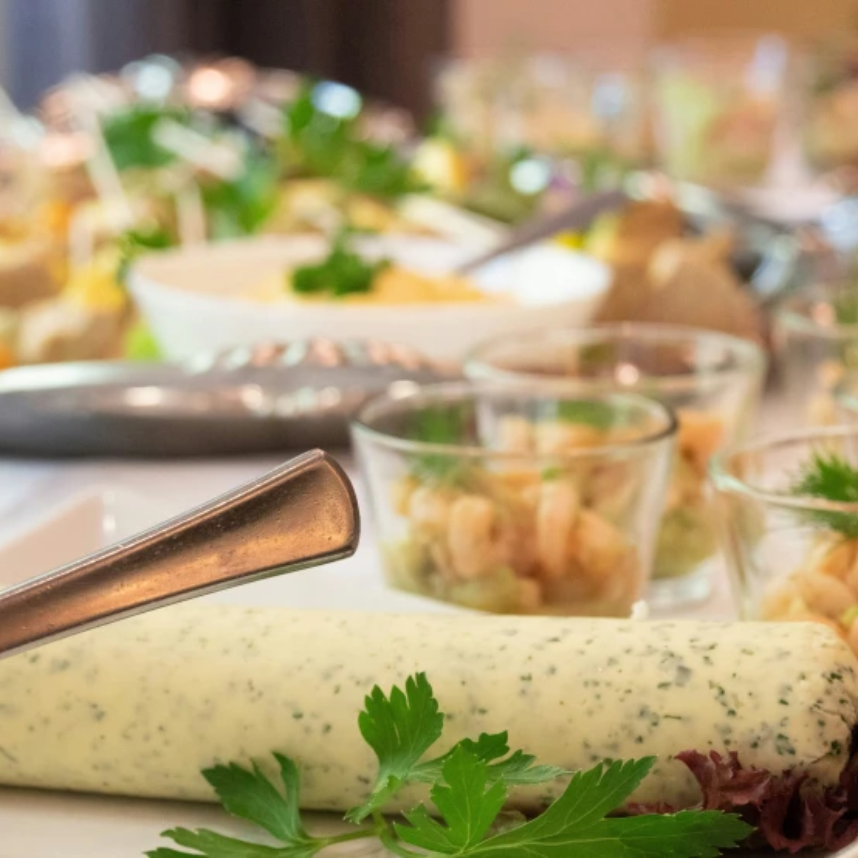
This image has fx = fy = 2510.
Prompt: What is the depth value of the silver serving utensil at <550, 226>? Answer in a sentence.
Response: The scene depth at the silver serving utensil at <550, 226> is 87.8 cm.

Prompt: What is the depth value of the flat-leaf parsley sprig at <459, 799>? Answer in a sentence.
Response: The scene depth at the flat-leaf parsley sprig at <459, 799> is 43.2 cm.

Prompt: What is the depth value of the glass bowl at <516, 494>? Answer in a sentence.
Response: The scene depth at the glass bowl at <516, 494> is 56.3 cm.

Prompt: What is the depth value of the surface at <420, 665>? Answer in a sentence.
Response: The scene depth at the surface at <420, 665> is 45.9 cm.

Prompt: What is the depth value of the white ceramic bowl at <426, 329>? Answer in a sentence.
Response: The scene depth at the white ceramic bowl at <426, 329> is 77.4 cm.

